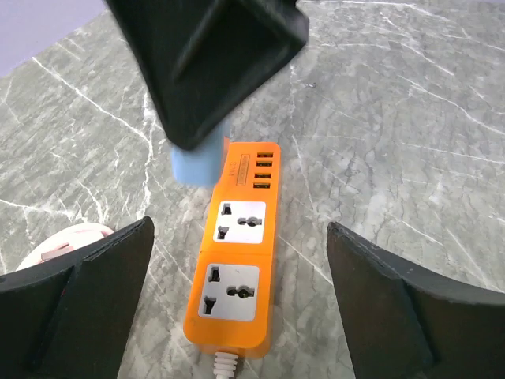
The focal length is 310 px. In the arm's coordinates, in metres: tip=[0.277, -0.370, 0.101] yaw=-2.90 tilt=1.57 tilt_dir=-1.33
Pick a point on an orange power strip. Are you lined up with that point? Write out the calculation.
Orange power strip: pixel (237, 261)
Going straight down, the gripper lands at: (252, 276)
Gap right in the picture ≈ -0.009 m
Gap up in the picture ≈ 0.010 m
Picture right, in the arm's axes = (cos(yaw), sin(yaw)) = (cos(-2.90), sin(-2.90)) = (-0.971, -0.239)
Picture up, in the arm's axes = (-sin(yaw), cos(yaw)) = (0.239, -0.971)
Move = gap right × picture right + gap up × picture up = -0.009 × (-0.971, -0.239) + 0.010 × (0.239, -0.971) = (0.011, -0.008) m
Goal = tip + move = (0.277, -0.370) + (0.011, -0.008) = (0.288, -0.378) m
Length of the move = √(0.011² + (-0.008)²) = 0.014 m
Lined up (within 0.02 m)? 0.014 < 0.02, so yes
